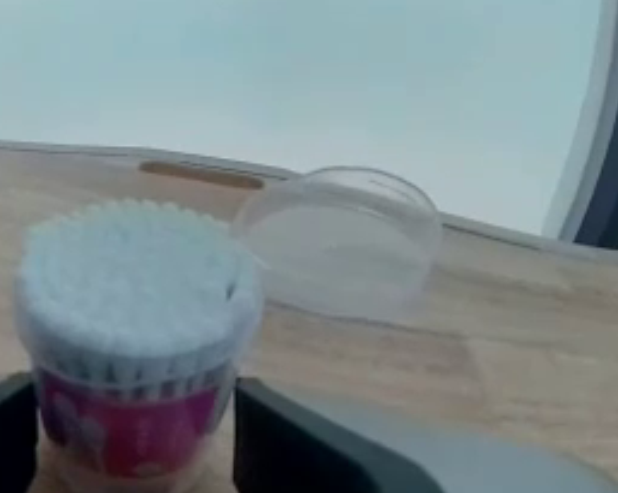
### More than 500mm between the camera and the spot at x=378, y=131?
Yes

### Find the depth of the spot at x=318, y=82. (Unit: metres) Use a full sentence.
Seen from the camera, the spot at x=318, y=82 lies at a depth of 0.656m.

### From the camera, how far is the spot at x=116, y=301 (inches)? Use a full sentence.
Measured from the camera, the spot at x=116, y=301 is 2.4in away.

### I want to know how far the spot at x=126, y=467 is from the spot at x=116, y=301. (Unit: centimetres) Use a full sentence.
A straight line from the spot at x=126, y=467 to the spot at x=116, y=301 would be 4.5cm long.

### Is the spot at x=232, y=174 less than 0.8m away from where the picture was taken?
Yes

